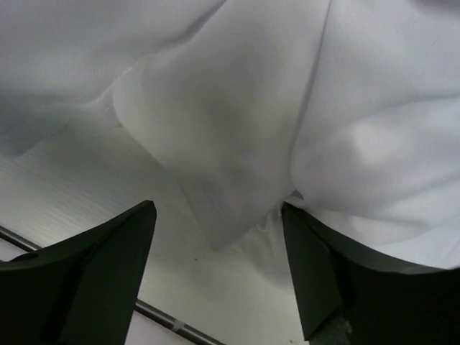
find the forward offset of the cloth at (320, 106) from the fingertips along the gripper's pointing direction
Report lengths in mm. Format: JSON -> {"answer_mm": 22}
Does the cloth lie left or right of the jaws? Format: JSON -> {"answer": "right"}
